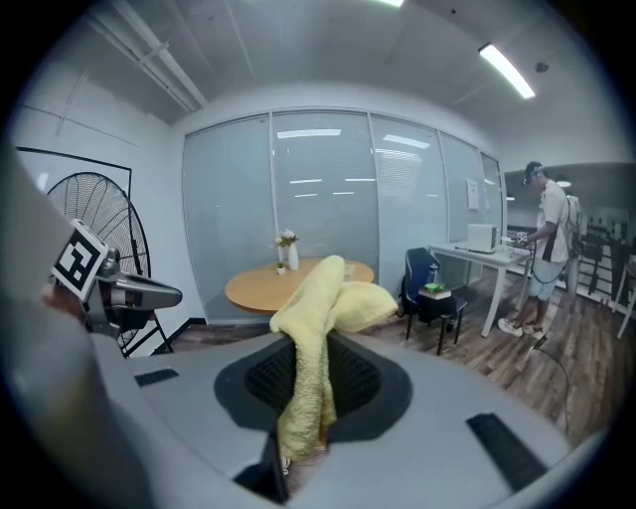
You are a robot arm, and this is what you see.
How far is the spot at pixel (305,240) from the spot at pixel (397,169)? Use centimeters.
135.3 centimeters.
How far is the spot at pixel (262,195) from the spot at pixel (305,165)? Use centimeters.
52.6 centimeters.
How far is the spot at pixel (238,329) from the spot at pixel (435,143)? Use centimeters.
351.2 centimeters.
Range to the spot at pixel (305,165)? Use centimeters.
138.0 centimeters.
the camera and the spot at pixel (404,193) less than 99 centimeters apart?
No.
